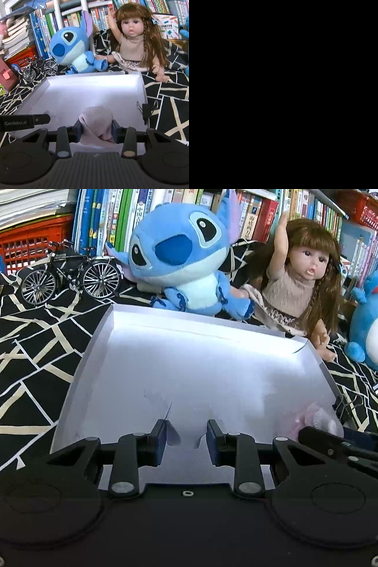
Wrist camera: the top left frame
Compare the point at [25, 54] with the pale pink sock at [98, 120]: which one is closer to the camera?
The pale pink sock at [98, 120].
Compare the point at [110, 137] with the point at [83, 47]: which one is closer to the camera?
The point at [110, 137].
Depth reading at the point at [37, 14]?
339 mm.
How far is the pale pink sock at [98, 120] away from the point at [37, 14]?
481 mm.
How far away does the point at [3, 110] sit from the point where this was shot?
317 mm.
